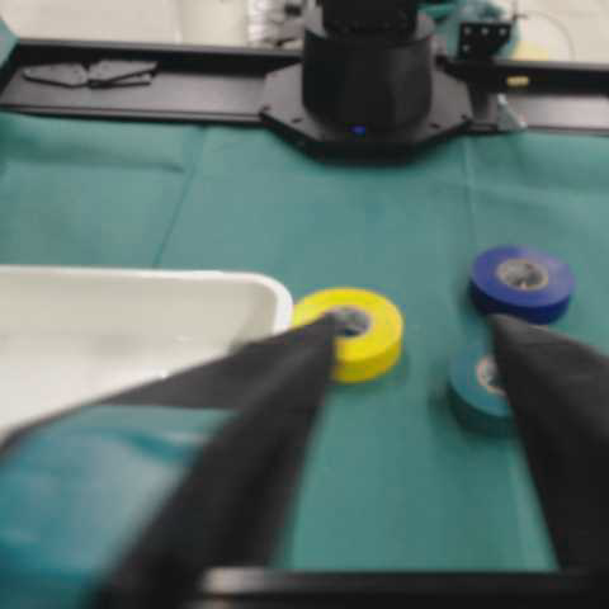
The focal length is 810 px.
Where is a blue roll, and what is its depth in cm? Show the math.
Location: (525, 284)
Edges: (470, 273), (573, 293)
Span in pixels = √((573 − 470)² + (293 − 273)²) = 105 px
Actual span ≈ 7.3 cm
Distance from the camera = focal length × actual span ÷ span in pixels = 810 × 7.3 ÷ 105 = 56.3 cm
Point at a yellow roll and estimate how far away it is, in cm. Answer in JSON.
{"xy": [368, 349], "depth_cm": 50.4}
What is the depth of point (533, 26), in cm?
290.3
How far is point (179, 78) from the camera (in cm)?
91.3
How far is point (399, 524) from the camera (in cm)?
41.7
